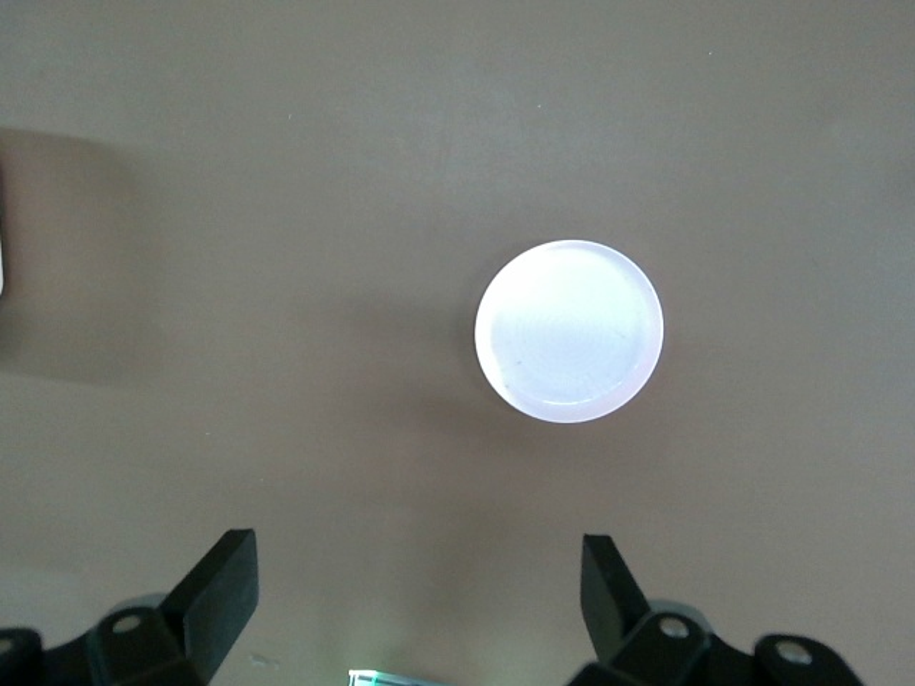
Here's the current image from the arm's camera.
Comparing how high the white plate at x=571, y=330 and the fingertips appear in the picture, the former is higher.
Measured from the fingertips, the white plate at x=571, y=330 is 42.7 cm away.
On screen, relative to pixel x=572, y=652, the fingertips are higher.
